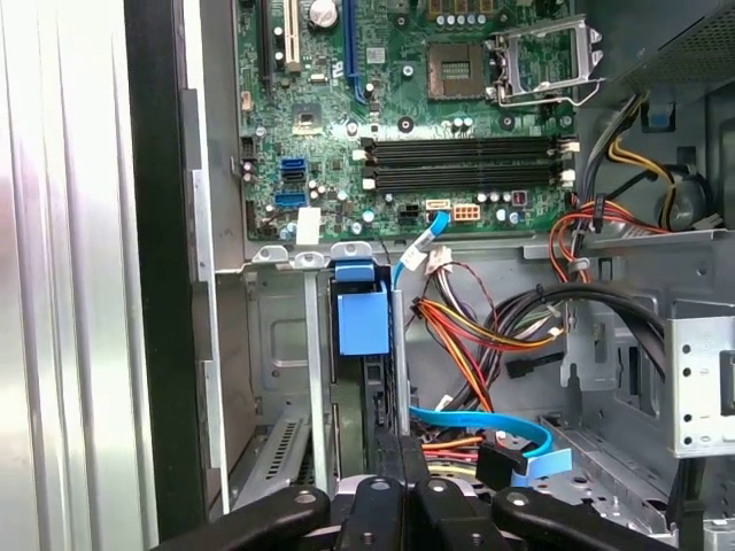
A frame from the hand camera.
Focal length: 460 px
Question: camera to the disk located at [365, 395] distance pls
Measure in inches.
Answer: Depth: 7.9in.

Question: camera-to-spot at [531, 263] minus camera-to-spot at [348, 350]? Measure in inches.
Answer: About 6.1in.

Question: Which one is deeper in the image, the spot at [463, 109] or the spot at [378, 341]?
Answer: Farther: the spot at [463, 109]

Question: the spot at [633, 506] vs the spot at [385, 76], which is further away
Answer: The spot at [385, 76] is deeper.

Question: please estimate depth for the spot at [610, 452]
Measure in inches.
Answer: I'd say 11.7in.

